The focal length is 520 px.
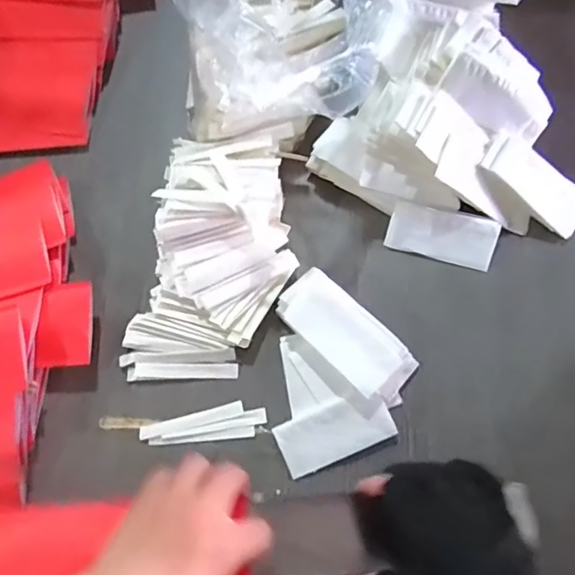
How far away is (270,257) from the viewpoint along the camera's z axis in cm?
47.7

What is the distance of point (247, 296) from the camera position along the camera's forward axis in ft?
1.537

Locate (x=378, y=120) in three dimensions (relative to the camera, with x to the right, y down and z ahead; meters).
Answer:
(0.081, -0.149, 0.472)

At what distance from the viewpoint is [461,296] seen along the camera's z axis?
48.1 centimetres

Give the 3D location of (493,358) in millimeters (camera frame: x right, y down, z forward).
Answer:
(181, 63, 465)

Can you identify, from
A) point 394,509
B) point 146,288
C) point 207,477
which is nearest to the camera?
point 207,477

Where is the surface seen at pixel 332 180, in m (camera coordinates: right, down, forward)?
(0.042, -0.103, 0.504)

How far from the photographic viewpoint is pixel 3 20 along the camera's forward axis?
569 millimetres

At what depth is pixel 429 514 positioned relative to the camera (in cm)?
35.6

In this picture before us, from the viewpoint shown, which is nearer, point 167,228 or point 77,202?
point 167,228

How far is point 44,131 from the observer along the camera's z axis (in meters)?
0.549

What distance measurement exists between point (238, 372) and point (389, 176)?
0.222m

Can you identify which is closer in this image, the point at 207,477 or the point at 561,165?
the point at 207,477

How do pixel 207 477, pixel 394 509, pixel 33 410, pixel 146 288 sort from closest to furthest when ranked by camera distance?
pixel 207 477 → pixel 394 509 → pixel 33 410 → pixel 146 288

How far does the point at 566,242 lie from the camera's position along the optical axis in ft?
1.615

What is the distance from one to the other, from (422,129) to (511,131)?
9.6 centimetres

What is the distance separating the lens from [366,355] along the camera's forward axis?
16.92 inches

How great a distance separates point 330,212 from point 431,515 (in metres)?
0.282

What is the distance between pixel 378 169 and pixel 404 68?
9.6 cm

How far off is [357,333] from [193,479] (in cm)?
17.7

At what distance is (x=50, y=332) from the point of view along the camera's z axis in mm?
452

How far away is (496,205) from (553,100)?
0.136 metres
